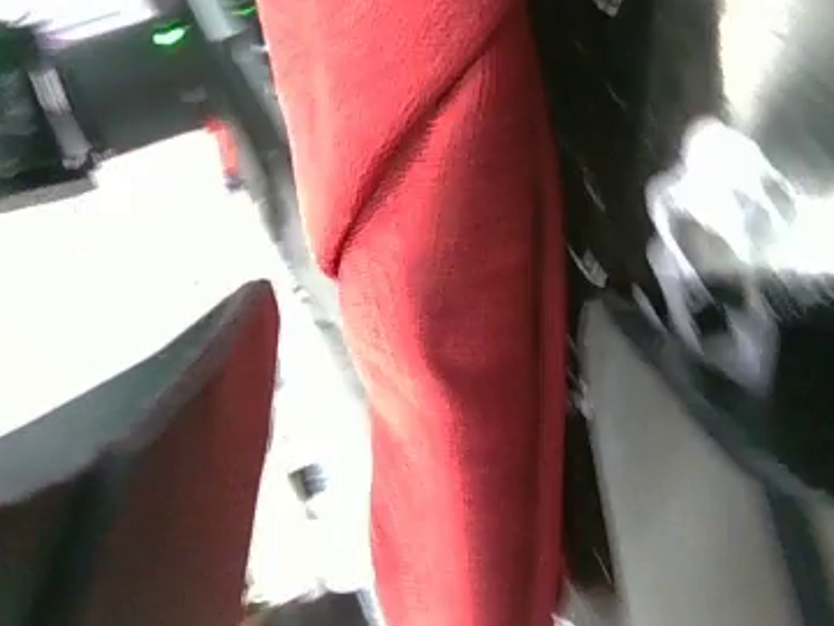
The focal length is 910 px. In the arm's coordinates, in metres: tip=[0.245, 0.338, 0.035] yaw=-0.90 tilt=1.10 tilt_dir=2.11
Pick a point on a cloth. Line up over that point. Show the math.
Cloth: pixel (415, 61)
Where the gripper would land: (424, 304)
Error right in the picture ≈ 0.001 m
Error up in the picture ≈ 0.049 m
Picture right, in the arm's axes = (cos(yaw), sin(yaw)) = (cos(-0.90), sin(-0.90)) = (0.622, -0.783)
Picture up, in the arm's axes = (-sin(yaw), cos(yaw)) = (0.783, 0.622)
Move = error right × picture right + error up × picture up = 0.001 × (0.622, -0.783) + 0.049 × (0.783, 0.622) = (0.039, 0.030) m
New position = tip + move = (0.245, 0.338) + (0.039, 0.030) = (0.284, 0.368) m
Length of the move = √(0.039² + 0.030²) = 0.049 m
Lined up before the move (within 0.02 m)? 0.049 ≥ 0.02, so no
